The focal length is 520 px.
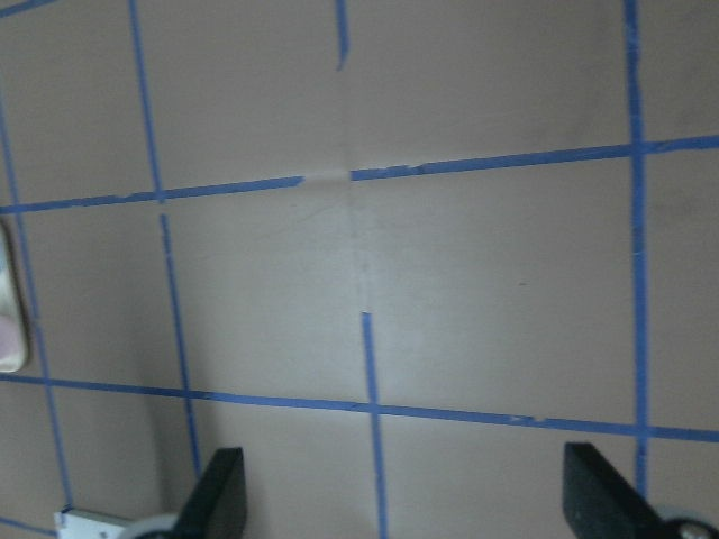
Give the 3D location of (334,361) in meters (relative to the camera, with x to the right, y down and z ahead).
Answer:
(-0.028, 0.096, 0.557)

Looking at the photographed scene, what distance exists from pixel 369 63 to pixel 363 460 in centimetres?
40.9

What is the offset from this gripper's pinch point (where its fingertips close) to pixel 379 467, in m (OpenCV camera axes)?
(0.008, 0.154, 0.402)

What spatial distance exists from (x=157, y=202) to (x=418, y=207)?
1.011 feet

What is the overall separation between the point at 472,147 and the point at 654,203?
0.514ft

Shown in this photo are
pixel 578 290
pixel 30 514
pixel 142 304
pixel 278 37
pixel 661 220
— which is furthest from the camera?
pixel 30 514

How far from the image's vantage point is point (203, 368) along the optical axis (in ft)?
2.039

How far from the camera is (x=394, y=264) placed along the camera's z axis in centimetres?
51.4

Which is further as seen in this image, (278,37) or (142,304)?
(142,304)

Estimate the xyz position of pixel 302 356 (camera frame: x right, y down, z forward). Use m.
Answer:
(-0.063, 0.093, 0.570)

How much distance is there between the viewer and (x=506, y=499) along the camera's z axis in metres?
0.519

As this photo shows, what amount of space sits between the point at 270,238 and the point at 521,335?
274 millimetres

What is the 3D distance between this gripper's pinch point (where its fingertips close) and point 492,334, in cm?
35.1

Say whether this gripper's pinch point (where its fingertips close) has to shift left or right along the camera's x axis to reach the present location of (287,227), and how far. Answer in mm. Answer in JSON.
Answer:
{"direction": "left", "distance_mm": 90}

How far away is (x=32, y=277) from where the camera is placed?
696 mm

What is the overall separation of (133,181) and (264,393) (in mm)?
291

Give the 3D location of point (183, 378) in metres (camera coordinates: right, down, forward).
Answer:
(-0.215, 0.131, 0.635)

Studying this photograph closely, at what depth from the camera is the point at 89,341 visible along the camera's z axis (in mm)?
680

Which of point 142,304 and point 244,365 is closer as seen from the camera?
point 244,365

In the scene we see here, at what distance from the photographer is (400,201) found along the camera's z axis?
501 millimetres

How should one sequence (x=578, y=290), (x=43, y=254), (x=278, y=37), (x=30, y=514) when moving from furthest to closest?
(x=30, y=514)
(x=43, y=254)
(x=278, y=37)
(x=578, y=290)

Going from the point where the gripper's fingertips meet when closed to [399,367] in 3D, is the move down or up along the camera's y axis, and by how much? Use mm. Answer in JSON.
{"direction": "down", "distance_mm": 41}

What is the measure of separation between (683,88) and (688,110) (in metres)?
0.018

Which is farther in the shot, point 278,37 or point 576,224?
point 278,37

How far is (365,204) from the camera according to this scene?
0.514m

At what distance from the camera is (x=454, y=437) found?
525 mm

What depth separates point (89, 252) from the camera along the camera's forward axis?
0.653 m
